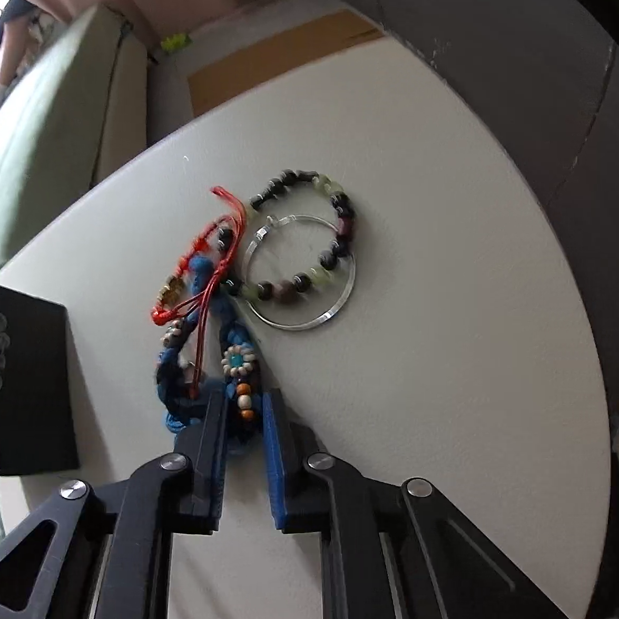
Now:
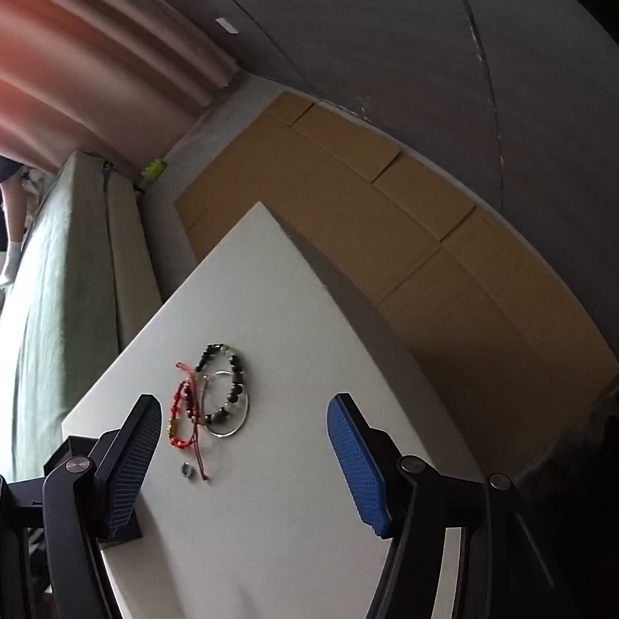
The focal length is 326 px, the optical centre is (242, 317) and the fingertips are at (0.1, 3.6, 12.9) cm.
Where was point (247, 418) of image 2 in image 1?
[346, 305]
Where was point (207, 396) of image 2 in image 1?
[264, 253]
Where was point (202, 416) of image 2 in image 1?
[245, 285]
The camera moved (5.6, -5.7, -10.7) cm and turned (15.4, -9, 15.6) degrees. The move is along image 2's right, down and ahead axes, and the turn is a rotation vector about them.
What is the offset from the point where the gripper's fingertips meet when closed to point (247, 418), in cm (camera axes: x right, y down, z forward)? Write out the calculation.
In image 1: (346, 305)
Lens distortion: small
With the camera's turn undone = (346, 305) rotated by (-15.4, 9, -15.6) degrees = (412, 357)
Parallax in x = 412 - 247 = 165 px
Pixels from centre = 412 - 242 = 170 px
Depth = (focal length × move right - pixels from centre × move ahead) / parallax = (326 × 5.6 - 170 × (-10.7)) / 165 = (1825.6 - (-1819)) / 165 = 3644.6 / 165 = 22.1 cm
Right of the camera ≈ 0.4 cm
Down from the camera ≈ 7.1 cm
From the fingertips = (right, down, depth) - fingertips = (0.4, 7.1, 22.1) - (0.1, 3.6, 12.9) = (0.3, 3.5, 9.2) cm
Between the fingers? no
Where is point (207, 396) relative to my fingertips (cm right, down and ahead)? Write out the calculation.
In image 1: (264, 253)
Lens distortion: small
With the camera's turn undone = (264, 253) rotated by (-15.4, 9, -15.6) degrees = (309, 330)
Parallax in x = 309 - 207 = 102 px
Pixels from centre = 309 - 242 = 67 px
Depth = (focal length × move right - pixels from centre × move ahead) / parallax = (326 × 5.6 - 67 × (-10.7)) / 102 = (1825.6 - (-716.9)) / 102 = 2542.5 / 102 = 24.9 cm
Right of the camera = (x - centre x) × depth / focal length = (207 - 242) × 24.9 / 326 = -2.7 cm
Down from the camera = (y - centre y) × depth / focal length = (396 - 317) × 24.9 / 326 = 6.0 cm
From the fingertips = (right, down, depth) - fingertips = (-2.7, 6.0, 24.9) - (0.1, 3.6, 12.9) = (-2.8, 2.4, 12.0) cm
Between the fingers? no
